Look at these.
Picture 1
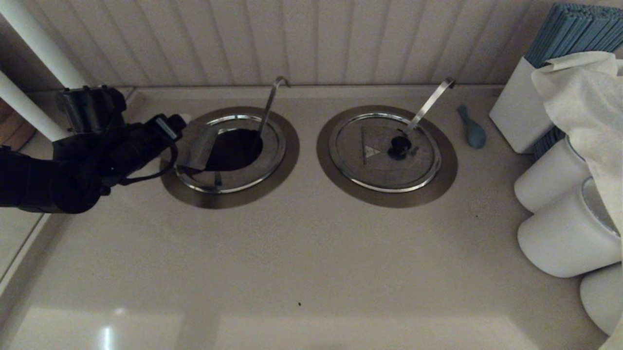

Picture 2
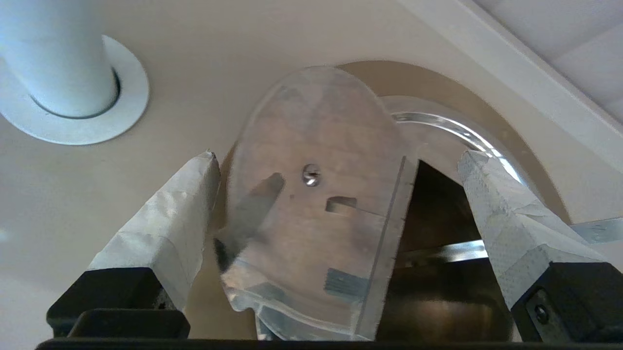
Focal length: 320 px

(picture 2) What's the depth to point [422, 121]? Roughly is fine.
9 inches

